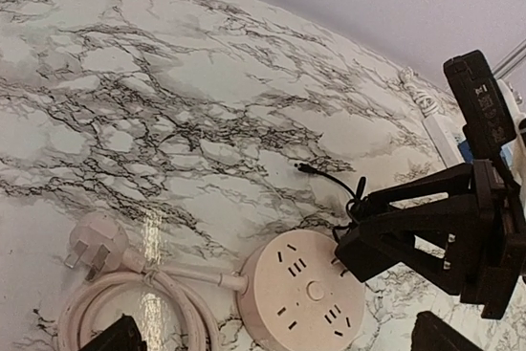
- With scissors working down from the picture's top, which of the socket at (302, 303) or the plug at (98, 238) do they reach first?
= the plug
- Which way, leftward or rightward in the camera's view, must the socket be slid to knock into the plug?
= leftward
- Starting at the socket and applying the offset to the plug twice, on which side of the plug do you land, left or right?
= left
